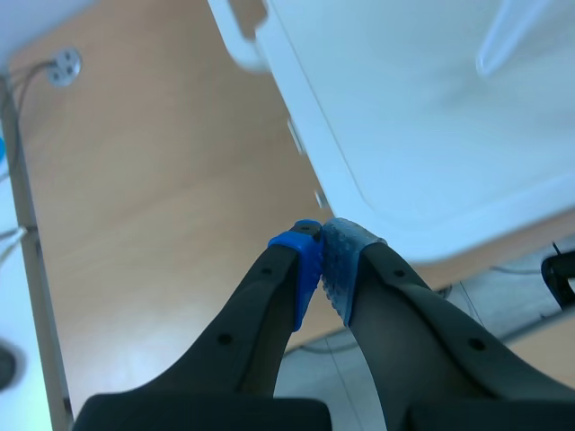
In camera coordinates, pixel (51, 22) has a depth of 65.2 centimetres.
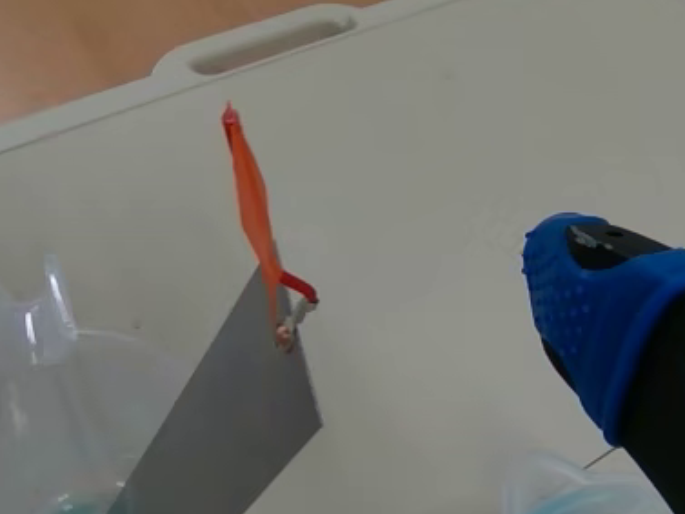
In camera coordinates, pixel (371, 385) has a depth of 28.7 centimetres.
